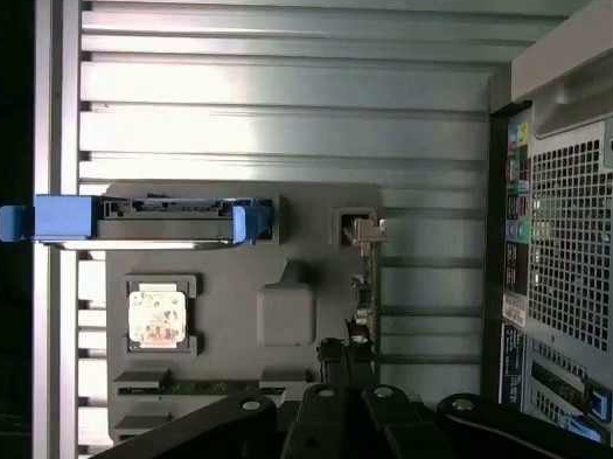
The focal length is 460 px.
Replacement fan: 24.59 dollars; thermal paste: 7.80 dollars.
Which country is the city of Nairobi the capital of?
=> Nairobi is the capital of Kenya.
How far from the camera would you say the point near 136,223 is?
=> 8.6 inches
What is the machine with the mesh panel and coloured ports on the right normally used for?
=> Computing, as a desktop PC
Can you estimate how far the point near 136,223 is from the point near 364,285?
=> 6.0 inches
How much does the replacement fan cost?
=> The replacement fan costs 24.59 dollars.
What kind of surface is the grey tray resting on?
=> Ridged, silvery metal slats
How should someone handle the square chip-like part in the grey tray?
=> Gently, by its edges
